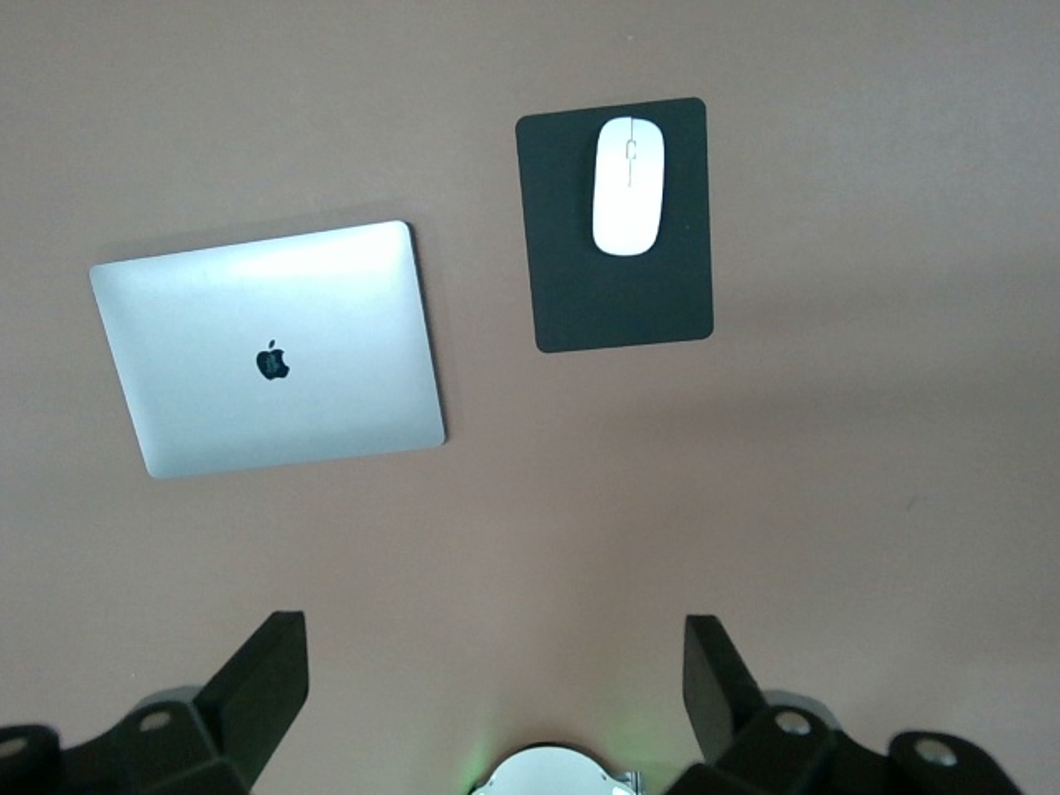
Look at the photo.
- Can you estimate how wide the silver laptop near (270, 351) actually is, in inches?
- About 8.3in, judging by the image.
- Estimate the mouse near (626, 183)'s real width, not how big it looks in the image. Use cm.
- Roughly 5.6cm.
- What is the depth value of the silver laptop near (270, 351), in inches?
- Maybe 23.7in.
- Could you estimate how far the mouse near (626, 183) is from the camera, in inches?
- 21.1in or so.
